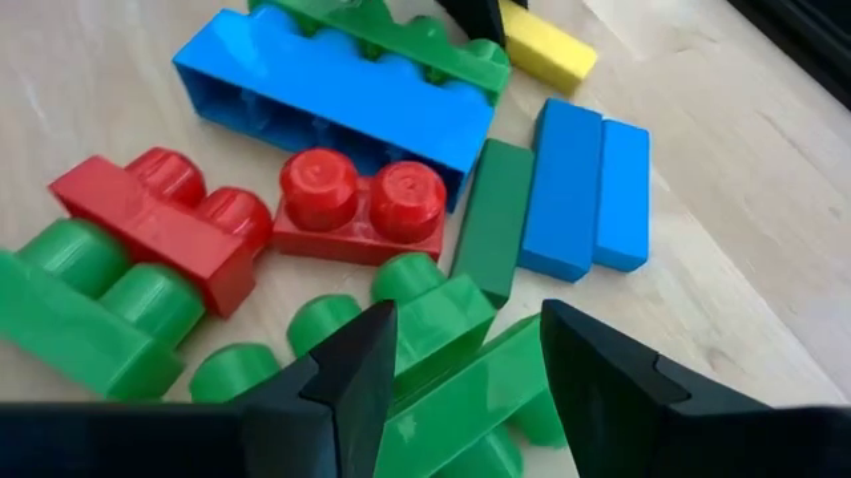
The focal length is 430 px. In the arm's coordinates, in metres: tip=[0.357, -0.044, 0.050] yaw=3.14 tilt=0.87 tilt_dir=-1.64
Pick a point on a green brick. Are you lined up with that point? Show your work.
Green brick: pixel (444, 379)
Where the gripper would land if it went straight down: (456, 348)
Gap right in the picture ~ -0.003 m
Gap up in the picture ~ -0.008 m
Picture right, in the arm's axes = (cos(yaw), sin(yaw)) = (cos(3.14), sin(3.14)) = (-1.000, 0.002)
Picture up, in the arm's axes = (-sin(yaw), cos(yaw)) = (-0.002, -1.000)
Move = gap right * picture right + gap up * picture up = -0.003 * (-1.000, 0.002) + (-0.008) * (-0.002, -1.000) = (0.003, 0.008) m
Goal = tip + move = (0.357, -0.044) + (0.003, 0.008) = (0.360, -0.036) m
Length of the move = sqrt(0.003**2 + 0.008**2) = 0.009 m
Lined up (within 0.02 m)? 0.009 < 0.02, so yes
